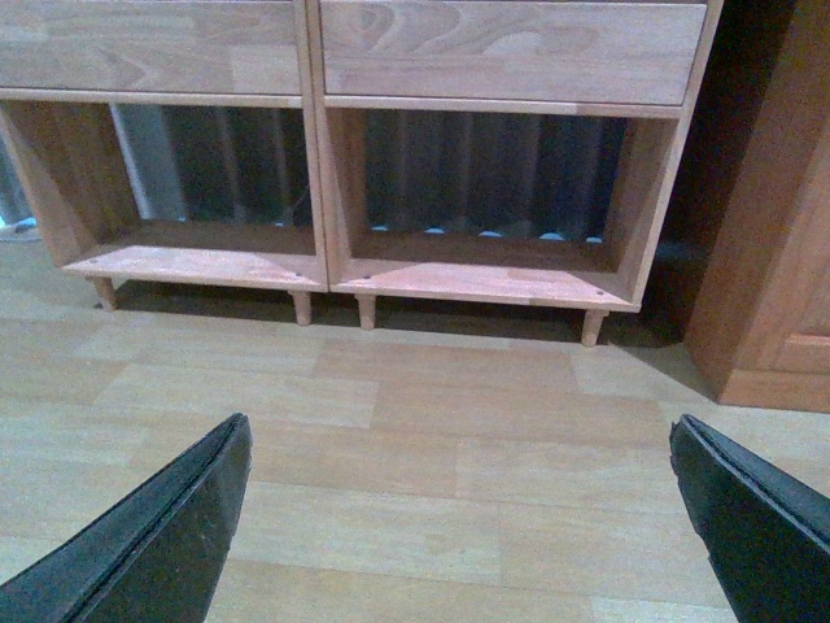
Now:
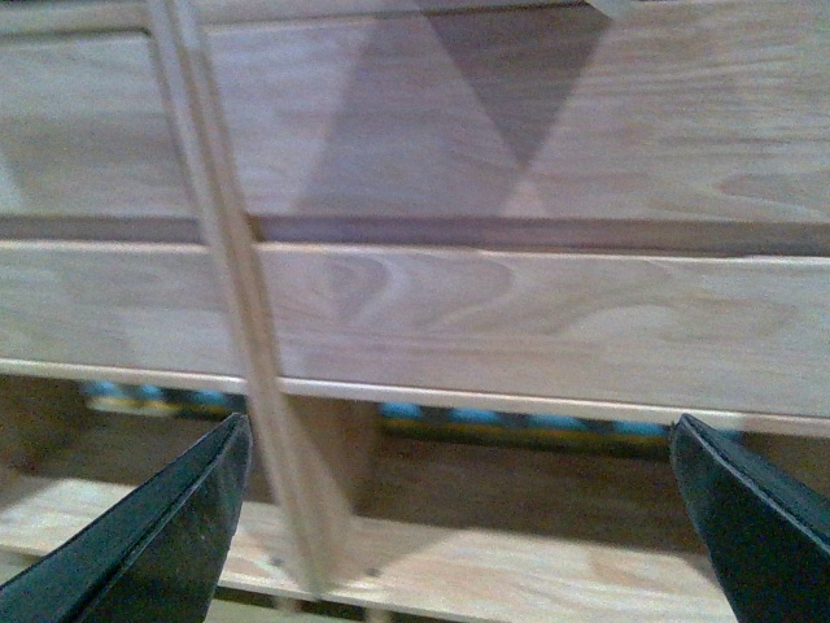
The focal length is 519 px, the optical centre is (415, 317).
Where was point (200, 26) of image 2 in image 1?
out of view
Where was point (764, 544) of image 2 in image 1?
on the gripper
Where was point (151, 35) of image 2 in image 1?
out of view
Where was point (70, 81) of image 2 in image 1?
out of view
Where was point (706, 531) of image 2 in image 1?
on the gripper
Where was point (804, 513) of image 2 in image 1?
on the gripper
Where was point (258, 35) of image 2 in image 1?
out of view
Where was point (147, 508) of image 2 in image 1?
on the gripper
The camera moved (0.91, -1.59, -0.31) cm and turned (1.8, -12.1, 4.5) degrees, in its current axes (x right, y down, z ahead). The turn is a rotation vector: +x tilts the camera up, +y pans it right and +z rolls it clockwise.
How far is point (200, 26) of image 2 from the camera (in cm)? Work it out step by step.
In image 1: out of view, so can't triangulate
Estimated depth: about 36.1 cm
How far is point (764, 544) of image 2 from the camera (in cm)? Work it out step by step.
In image 1: it moves with the camera, so can't triangulate
Estimated depth: about 7.7 cm
